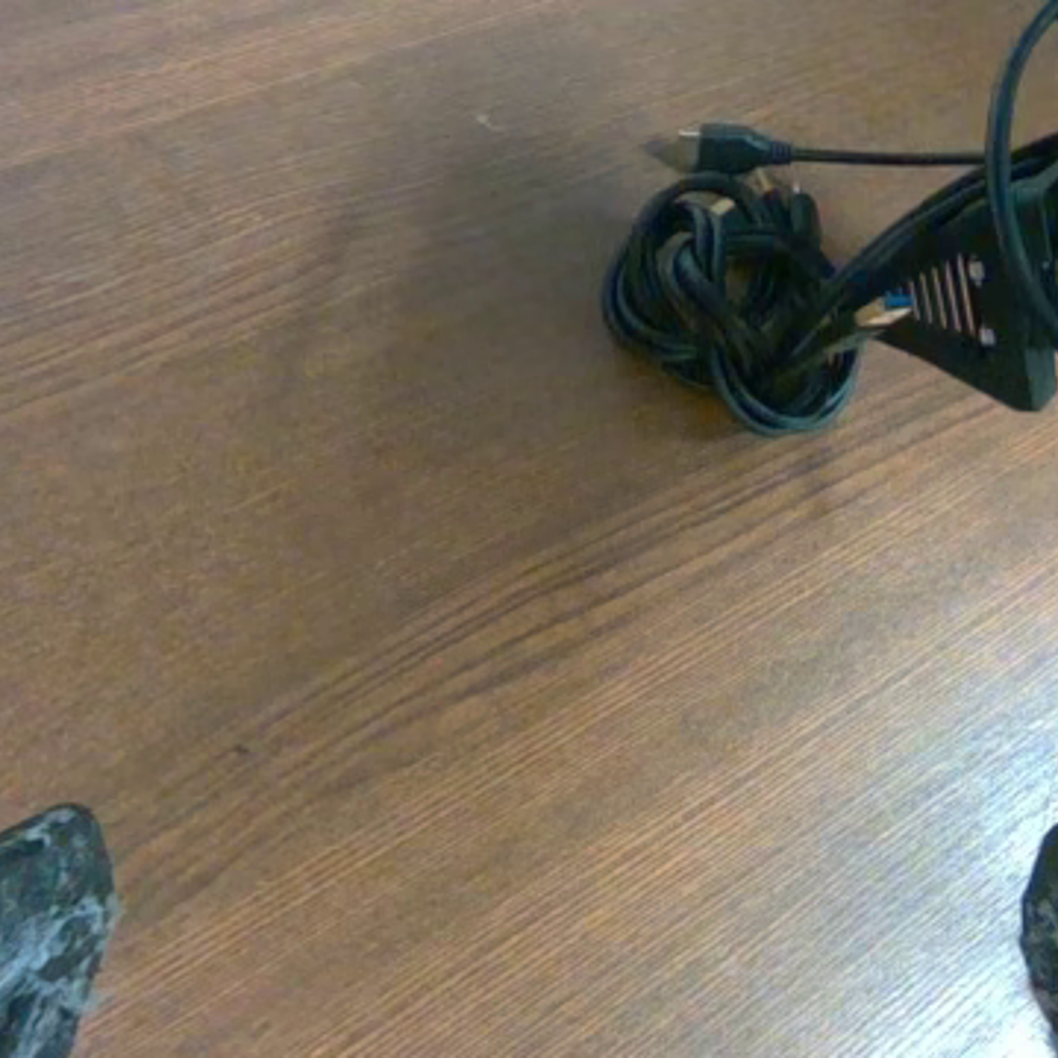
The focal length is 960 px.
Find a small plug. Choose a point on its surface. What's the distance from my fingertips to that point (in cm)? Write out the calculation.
Where the fingertips would meet: pixel (577, 868), depth: about 9.5 cm
Small plug: pixel (712, 148), depth: about 42.8 cm
Forward = object depth - fingertip depth = 42.8 - 9.5 = 33.3 cm
Right of the fingertips: about 5.7 cm
Down from the fingertips: about -20.5 cm
Distance = sqrt(forward^2 + right^2 + down^2) = sqrt(33.3^2 + 5.7^2 + (-20.5)^2) = 39.5 cm
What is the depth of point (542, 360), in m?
0.38
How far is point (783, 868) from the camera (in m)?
0.33
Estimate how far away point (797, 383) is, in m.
0.37
